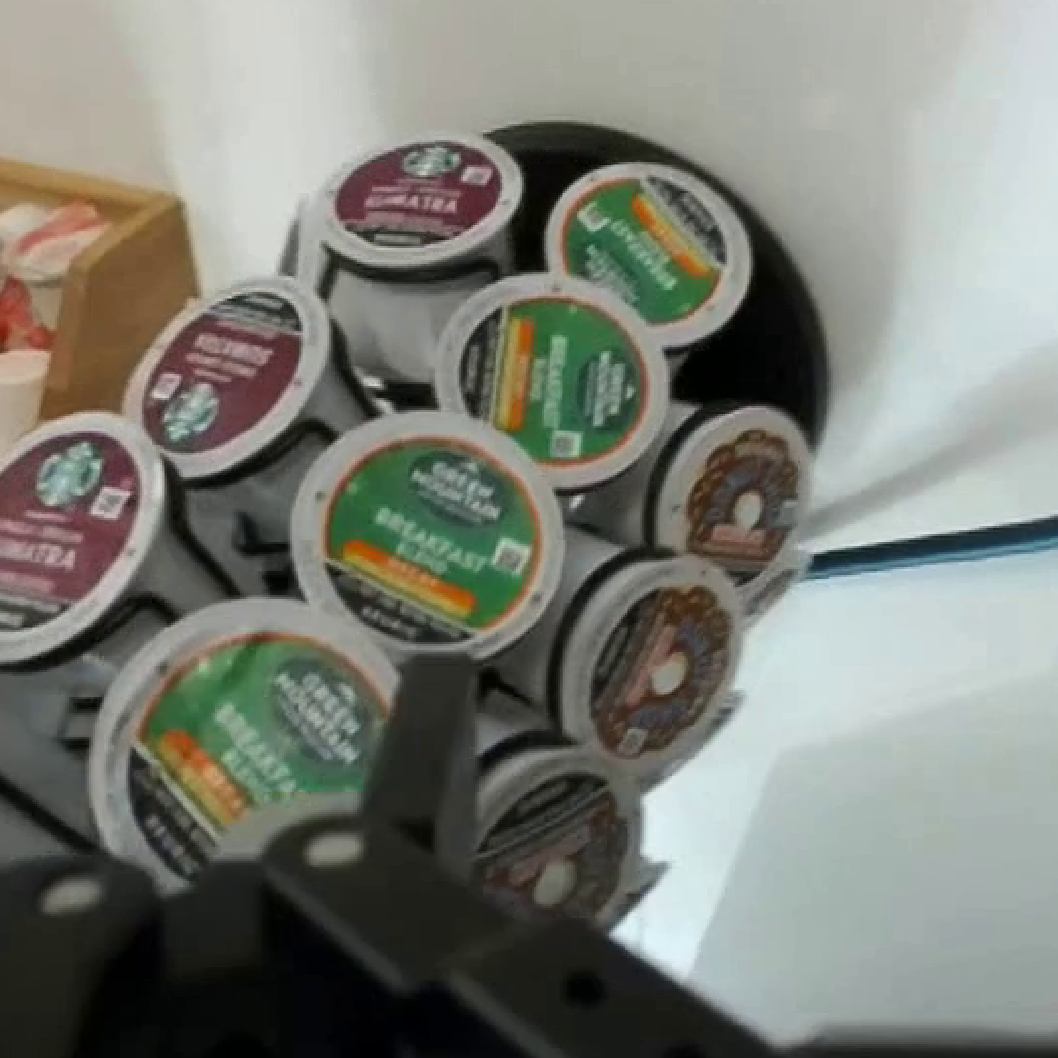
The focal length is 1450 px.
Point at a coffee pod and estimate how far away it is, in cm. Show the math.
Pixel: (424, 519)
Edge pixels: (309, 471), (551, 592)
Size in pixels = sqrt((551 - 309)^2 + (592 - 471)^2) = 271 px
Actual size: about 4.7 cm
Distance = focal length * actual size / size in pixels = 1450 * 4.7 / 271 = 25.1 cm
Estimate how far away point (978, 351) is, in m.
0.39
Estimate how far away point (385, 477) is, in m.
0.25
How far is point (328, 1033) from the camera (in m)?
0.12
